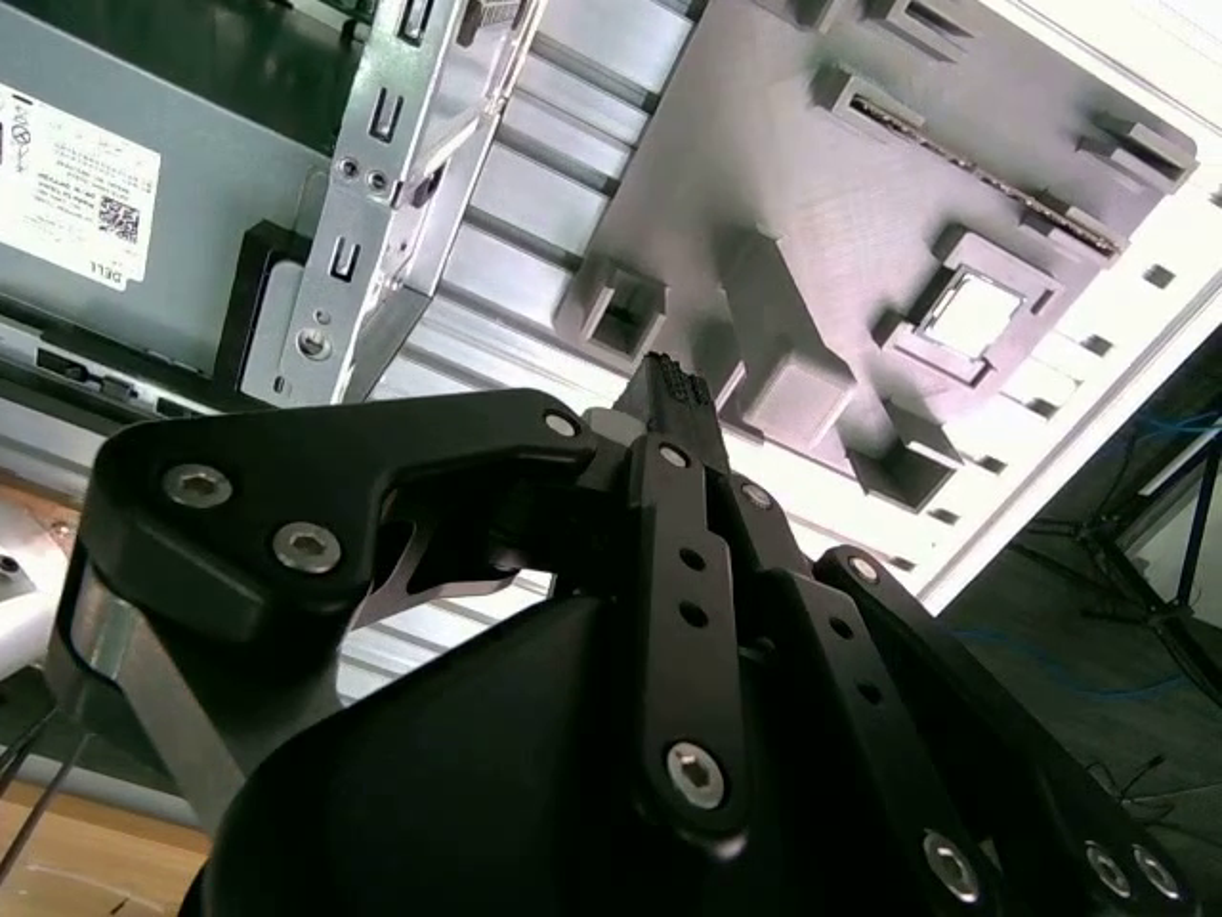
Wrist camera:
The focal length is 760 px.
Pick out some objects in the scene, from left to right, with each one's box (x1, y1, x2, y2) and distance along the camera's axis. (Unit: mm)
silver metal computer case: [0, 0, 544, 411], 197 mm
gray plastic panel: [592, 2, 1193, 474], 328 mm
blue cable: [955, 629, 1190, 701], 1663 mm
black tripod stand: [1010, 436, 1222, 707], 1301 mm

